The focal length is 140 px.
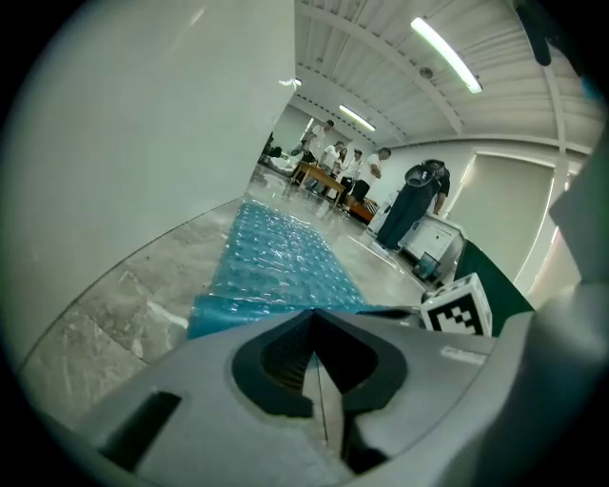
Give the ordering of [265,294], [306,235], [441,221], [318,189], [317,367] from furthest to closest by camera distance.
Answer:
[318,189] → [441,221] → [306,235] → [265,294] → [317,367]

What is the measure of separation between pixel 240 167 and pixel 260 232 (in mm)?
264

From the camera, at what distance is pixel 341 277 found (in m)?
0.462

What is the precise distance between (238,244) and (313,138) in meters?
3.185

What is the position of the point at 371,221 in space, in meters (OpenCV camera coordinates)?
(1.518, -0.489, 3.294)

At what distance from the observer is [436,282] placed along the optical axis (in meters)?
1.649

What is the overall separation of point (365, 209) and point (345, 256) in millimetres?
3255

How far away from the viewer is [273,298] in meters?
0.254

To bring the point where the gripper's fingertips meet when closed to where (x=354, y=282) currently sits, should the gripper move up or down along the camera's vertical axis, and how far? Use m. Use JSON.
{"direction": "down", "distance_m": 0.091}

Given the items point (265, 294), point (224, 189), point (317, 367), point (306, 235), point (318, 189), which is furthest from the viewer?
point (318, 189)

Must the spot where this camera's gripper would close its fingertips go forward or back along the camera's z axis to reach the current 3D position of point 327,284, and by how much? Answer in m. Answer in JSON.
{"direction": "forward", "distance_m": 0.276}

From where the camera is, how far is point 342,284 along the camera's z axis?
42.2 cm

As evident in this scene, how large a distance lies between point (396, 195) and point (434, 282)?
6.608 feet

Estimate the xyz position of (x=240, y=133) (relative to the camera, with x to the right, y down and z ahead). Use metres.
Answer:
(-0.195, -0.309, 0.332)

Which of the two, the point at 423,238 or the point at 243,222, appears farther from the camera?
the point at 423,238

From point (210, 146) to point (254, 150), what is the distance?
316 millimetres

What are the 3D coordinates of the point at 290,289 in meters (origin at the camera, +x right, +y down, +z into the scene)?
(-0.039, 0.104, 0.299)

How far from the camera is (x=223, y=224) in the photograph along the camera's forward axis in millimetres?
369

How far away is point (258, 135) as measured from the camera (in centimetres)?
46.4

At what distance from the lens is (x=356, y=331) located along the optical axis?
72mm

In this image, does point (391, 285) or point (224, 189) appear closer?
point (224, 189)

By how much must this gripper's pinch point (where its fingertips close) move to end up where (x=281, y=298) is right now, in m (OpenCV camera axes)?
(-0.061, 0.057, 0.154)

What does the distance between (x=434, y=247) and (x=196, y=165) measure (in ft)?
7.587

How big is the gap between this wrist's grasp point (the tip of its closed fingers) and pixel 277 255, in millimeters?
290

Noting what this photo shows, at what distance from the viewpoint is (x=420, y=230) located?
6.009 feet

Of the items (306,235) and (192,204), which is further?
(306,235)

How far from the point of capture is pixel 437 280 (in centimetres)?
164.1
